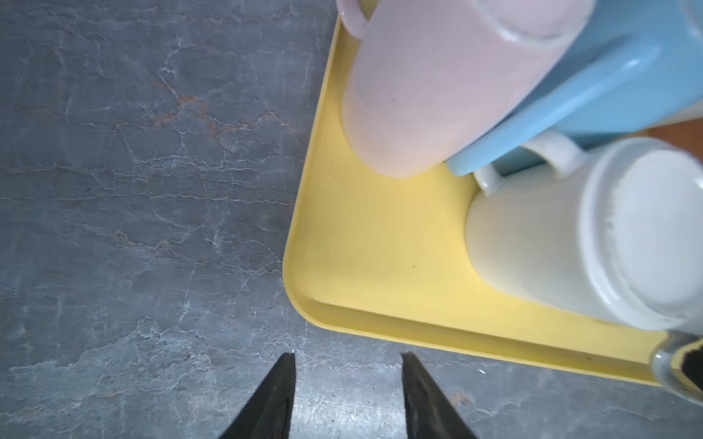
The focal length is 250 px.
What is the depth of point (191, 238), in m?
0.15
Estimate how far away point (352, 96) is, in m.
0.14
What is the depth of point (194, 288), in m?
0.15
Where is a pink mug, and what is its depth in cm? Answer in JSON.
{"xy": [419, 95], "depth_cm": 9.7}
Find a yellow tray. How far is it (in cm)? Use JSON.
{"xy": [380, 247], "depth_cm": 16.7}
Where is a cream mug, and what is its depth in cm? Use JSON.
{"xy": [608, 235], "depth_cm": 10.3}
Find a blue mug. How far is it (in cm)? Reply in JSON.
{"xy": [608, 76], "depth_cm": 9.8}
